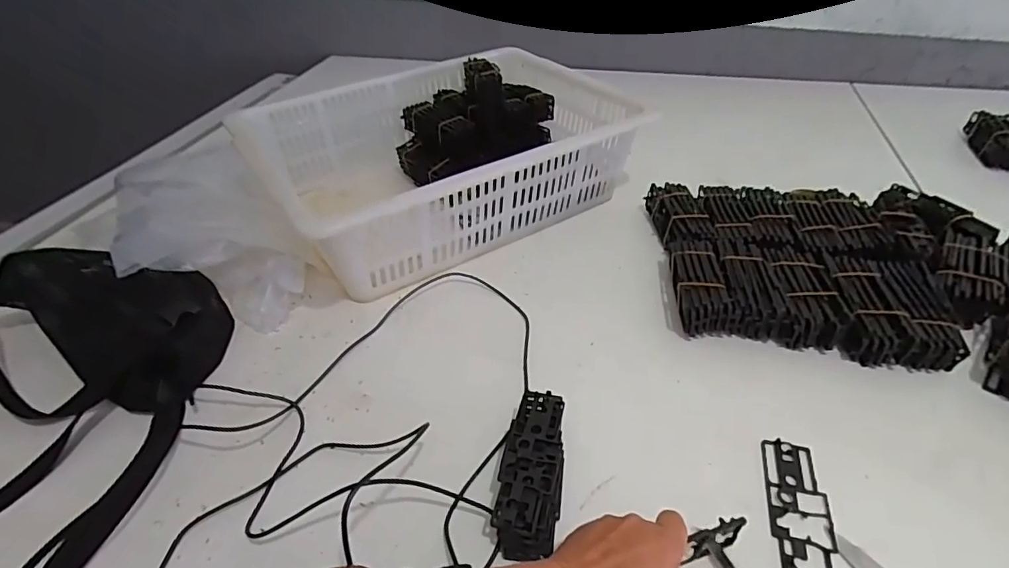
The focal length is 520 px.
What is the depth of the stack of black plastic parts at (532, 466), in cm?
42.4
